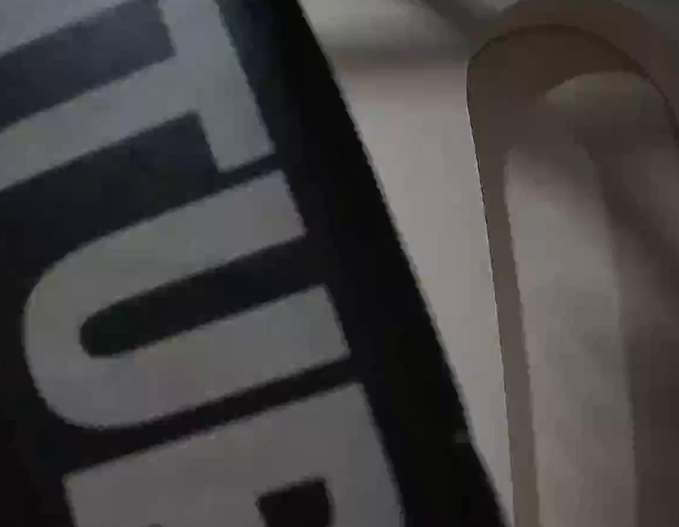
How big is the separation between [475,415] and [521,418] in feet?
0.948

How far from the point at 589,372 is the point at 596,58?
101.3cm

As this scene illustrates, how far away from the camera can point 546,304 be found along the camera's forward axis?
1808mm

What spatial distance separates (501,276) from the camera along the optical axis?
1.809 meters

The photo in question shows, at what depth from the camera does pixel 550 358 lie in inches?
69.69

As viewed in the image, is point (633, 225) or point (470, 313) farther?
point (633, 225)

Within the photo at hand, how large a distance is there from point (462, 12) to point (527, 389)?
1091 mm

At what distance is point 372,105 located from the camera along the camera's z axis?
5.462 ft

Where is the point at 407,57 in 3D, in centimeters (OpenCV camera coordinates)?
(19.2, -56.9, 171.3)

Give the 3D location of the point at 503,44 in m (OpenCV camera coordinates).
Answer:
(0.527, -0.696, 1.989)

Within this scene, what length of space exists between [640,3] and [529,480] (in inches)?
57.89

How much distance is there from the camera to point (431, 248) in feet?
5.211

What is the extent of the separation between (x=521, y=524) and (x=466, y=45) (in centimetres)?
135.6

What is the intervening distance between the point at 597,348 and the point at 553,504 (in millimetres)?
473

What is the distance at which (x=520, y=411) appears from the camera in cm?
172.1

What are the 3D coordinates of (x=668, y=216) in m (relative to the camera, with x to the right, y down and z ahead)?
(1.031, -0.158, 1.927)

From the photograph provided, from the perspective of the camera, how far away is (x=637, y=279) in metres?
1.864

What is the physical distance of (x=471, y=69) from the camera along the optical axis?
6.411ft

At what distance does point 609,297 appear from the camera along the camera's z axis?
183.8cm
